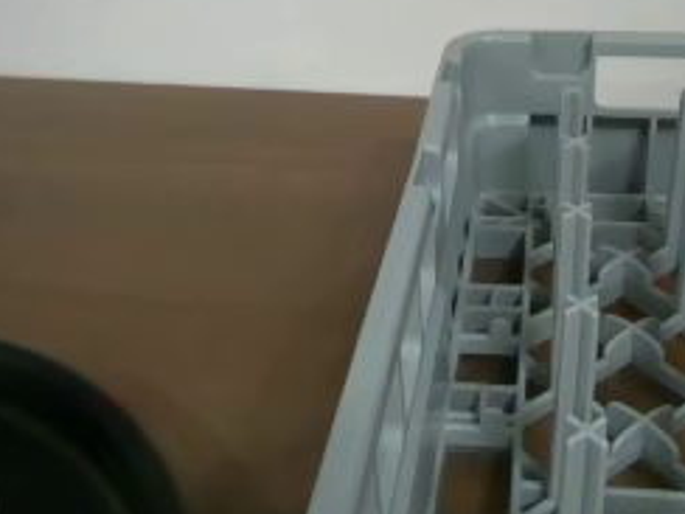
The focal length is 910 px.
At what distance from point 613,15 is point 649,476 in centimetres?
35.7

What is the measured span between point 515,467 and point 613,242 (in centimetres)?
16.4

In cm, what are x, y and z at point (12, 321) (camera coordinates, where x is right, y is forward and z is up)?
(-15.3, 44.5, -2.9)

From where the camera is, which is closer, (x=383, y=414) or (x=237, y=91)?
(x=383, y=414)

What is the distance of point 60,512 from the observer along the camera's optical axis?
335mm

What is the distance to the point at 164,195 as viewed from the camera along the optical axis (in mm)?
542

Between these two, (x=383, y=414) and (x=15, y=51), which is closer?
(x=383, y=414)

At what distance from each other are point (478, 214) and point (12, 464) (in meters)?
0.242

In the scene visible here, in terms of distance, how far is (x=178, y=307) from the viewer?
0.446 m

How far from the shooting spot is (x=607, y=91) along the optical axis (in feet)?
1.633

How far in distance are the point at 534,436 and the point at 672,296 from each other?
11.9 centimetres

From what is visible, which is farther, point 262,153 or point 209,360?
point 262,153

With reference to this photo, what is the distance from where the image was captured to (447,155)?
1.143 feet

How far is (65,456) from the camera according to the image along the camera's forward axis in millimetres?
358

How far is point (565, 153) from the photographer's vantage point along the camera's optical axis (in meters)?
0.412

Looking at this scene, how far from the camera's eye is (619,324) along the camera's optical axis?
36.5 centimetres

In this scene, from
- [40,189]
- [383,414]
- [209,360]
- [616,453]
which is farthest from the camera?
[40,189]

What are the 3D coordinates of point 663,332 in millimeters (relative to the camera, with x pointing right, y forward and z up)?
(134, 371, -32)

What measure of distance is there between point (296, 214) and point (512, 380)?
19.1cm

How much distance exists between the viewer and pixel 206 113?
25.12 inches

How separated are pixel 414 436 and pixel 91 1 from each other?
50.5 centimetres

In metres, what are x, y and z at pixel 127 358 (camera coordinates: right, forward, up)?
(-0.093, 0.414, -0.044)

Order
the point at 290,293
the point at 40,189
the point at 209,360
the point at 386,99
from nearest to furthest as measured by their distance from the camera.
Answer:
the point at 209,360
the point at 290,293
the point at 40,189
the point at 386,99
